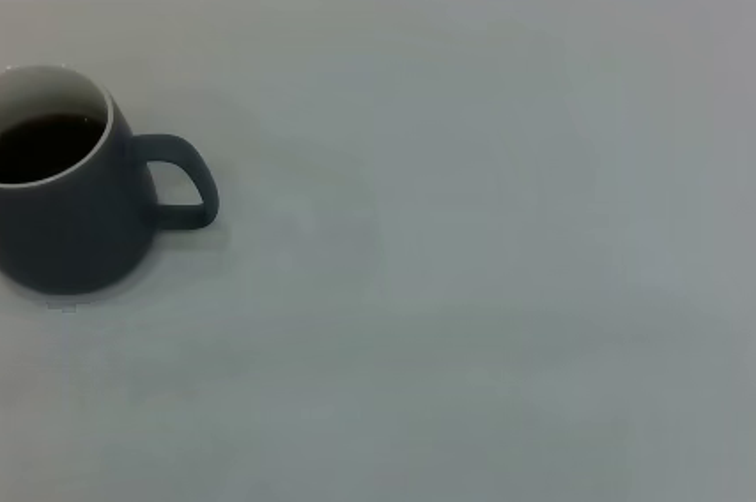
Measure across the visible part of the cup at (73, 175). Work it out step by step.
True span: about 11.9 cm
Endpoints: (7, 69), (133, 270)
Apparent span = sqrt((133 - 7)^2 + (270 - 69)^2) = 237 px
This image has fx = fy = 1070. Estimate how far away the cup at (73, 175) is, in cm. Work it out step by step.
Distance = focal length * true span / apparent span = 1070 * 11.9 / 237 = 53.7 cm
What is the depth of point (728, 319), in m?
0.565
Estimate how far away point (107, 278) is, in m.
0.572
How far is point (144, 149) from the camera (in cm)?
56.4
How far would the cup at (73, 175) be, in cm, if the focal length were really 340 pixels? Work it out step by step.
Distance = focal length * true span / apparent span = 340 * 11.9 / 237 = 17.1 cm
